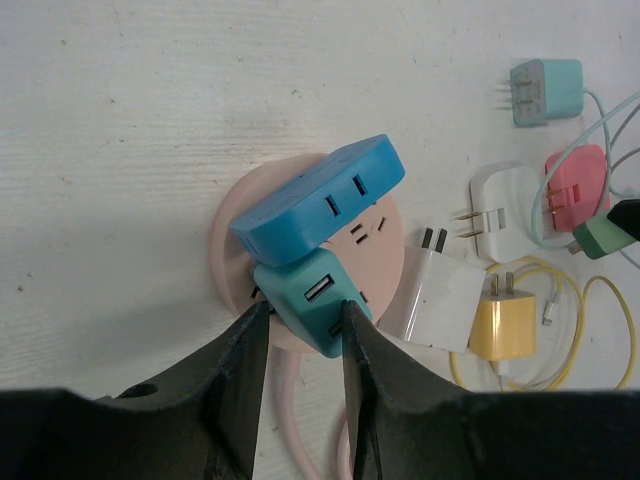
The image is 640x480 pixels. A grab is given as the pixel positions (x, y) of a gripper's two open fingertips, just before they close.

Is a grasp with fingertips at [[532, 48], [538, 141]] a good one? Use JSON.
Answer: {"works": true}

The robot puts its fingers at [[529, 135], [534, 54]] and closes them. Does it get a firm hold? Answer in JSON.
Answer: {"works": true}

